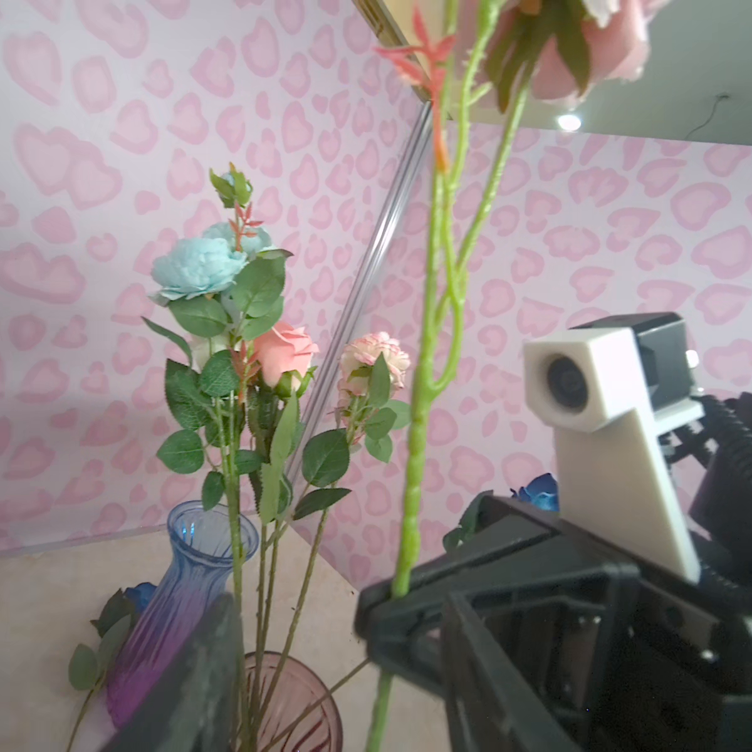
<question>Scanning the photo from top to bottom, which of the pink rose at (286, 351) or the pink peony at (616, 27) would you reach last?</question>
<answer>The pink rose</answer>
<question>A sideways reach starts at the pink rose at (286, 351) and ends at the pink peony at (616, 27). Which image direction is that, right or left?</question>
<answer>Right</answer>
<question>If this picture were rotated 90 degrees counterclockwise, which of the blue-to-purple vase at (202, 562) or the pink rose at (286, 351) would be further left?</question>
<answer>The pink rose</answer>
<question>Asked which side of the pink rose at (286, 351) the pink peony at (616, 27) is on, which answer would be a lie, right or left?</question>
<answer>Left</answer>
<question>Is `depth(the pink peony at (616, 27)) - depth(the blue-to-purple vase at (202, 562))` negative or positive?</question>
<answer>Negative</answer>
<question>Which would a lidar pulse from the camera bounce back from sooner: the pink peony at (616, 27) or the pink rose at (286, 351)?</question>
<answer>The pink peony</answer>
